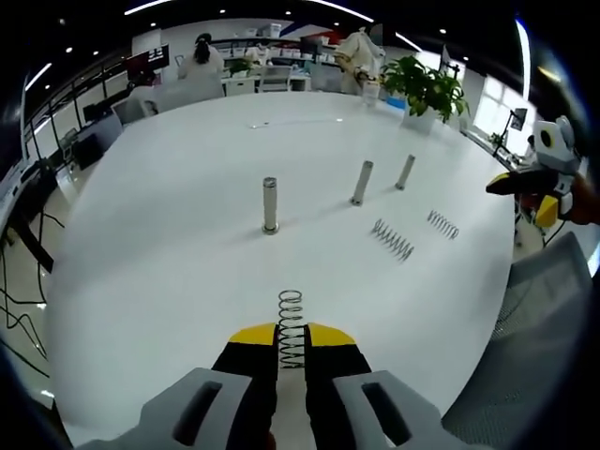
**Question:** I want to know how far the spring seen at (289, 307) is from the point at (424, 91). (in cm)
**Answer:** about 84.9 centimeters

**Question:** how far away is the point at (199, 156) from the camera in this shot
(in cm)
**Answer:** about 31.3 centimeters

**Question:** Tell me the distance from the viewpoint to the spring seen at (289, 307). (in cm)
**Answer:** about 15.0 centimeters

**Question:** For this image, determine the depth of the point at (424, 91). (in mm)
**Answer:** about 484 millimeters

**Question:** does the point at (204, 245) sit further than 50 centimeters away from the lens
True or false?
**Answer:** false

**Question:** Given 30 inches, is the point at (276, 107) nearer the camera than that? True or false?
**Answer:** true

